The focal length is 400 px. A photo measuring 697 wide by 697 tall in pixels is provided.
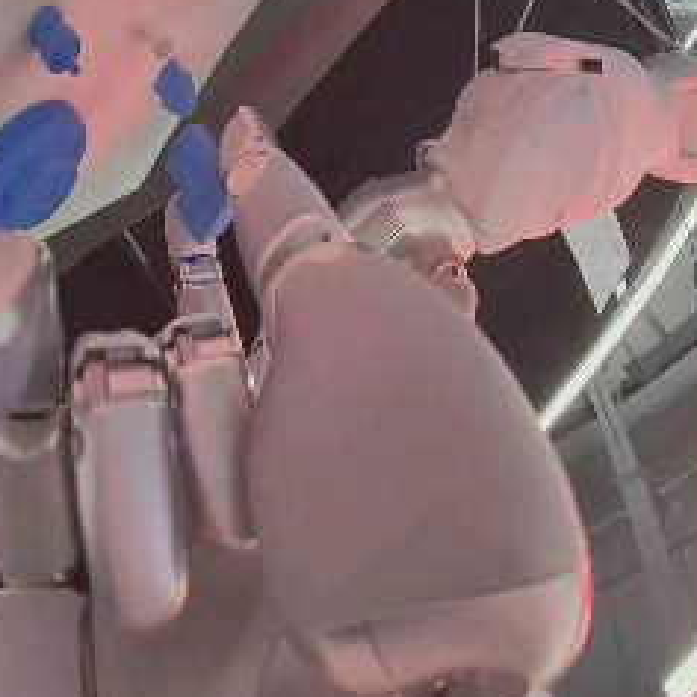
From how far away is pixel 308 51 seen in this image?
41.9 centimetres

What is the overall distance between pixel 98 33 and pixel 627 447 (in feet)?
9.451

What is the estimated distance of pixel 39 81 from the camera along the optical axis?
0.354ft

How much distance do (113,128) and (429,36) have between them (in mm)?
575

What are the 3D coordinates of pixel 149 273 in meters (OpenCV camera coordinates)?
(-0.425, -0.124, 0.772)

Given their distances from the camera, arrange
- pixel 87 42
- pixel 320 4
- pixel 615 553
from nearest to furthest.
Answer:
pixel 87 42
pixel 320 4
pixel 615 553

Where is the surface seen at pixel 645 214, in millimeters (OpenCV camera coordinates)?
(989, -317, 1089)

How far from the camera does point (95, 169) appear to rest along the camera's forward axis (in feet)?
0.682

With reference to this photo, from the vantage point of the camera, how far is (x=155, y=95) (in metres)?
0.204

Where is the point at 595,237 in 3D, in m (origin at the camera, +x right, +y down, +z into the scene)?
(0.759, -0.247, 1.076)

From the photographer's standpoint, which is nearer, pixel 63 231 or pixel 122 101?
pixel 122 101

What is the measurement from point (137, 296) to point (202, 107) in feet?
1.847

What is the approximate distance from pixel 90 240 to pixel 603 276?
1315mm

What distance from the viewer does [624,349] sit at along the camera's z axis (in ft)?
9.155

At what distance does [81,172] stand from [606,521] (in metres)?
3.168

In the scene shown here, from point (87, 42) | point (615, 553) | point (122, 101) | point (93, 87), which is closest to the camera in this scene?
point (87, 42)

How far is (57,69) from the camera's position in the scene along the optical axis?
9.5 centimetres

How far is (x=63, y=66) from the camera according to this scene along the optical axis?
95 millimetres

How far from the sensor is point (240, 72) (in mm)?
296

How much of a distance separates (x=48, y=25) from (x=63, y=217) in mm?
157

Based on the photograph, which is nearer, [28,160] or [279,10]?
[28,160]

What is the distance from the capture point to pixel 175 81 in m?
0.188

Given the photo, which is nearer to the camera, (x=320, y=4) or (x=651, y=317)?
(x=320, y=4)
